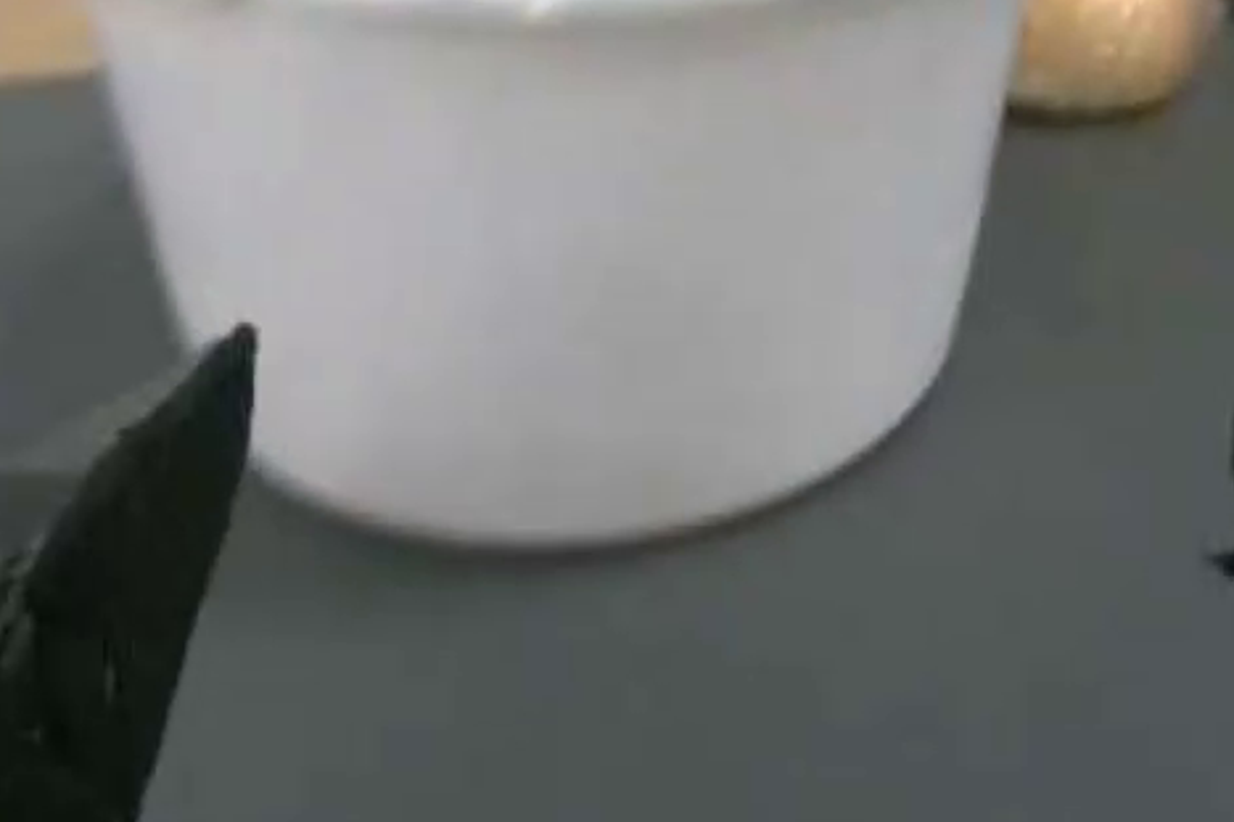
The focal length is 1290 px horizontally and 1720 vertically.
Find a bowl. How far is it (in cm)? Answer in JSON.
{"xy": [566, 114], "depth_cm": 20.9}
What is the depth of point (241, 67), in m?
0.218
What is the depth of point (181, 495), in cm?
11.3
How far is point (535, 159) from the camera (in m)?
0.214
